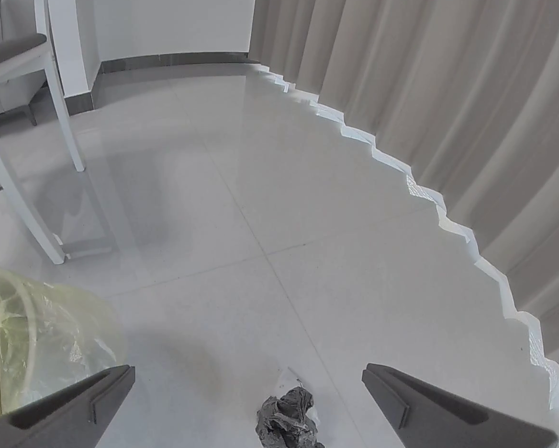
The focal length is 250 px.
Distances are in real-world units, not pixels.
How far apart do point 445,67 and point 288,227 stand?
0.793 m

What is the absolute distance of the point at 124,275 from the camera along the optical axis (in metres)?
0.446

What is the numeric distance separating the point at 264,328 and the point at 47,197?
71.4 centimetres

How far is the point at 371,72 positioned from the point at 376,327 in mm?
983

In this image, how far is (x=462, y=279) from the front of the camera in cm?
65.0

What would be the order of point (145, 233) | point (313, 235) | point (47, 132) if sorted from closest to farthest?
1. point (145, 233)
2. point (313, 235)
3. point (47, 132)

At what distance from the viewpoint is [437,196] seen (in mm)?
875

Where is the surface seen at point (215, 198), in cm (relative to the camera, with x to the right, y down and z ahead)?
(-17.4, -7.0, 65.9)

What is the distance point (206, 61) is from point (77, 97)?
1.131 meters

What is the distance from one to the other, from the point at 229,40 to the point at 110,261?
1913 mm

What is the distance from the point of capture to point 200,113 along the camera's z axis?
3.369 feet

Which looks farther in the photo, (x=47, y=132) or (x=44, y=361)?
(x=47, y=132)

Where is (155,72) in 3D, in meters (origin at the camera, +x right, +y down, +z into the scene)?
(-0.811, -1.065, 1.436)

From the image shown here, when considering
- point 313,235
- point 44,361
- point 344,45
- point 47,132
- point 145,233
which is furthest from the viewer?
point 344,45

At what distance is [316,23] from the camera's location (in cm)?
111.0

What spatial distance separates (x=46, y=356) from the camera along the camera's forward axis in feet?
0.451

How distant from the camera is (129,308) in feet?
1.320

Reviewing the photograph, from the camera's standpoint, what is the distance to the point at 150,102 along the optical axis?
106.2 centimetres

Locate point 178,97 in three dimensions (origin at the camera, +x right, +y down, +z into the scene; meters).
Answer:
(-0.500, -0.660, 1.140)

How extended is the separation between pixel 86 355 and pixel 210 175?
618 mm

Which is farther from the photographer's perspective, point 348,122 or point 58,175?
point 348,122

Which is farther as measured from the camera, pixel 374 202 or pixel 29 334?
pixel 374 202

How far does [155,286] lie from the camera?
0.447 metres
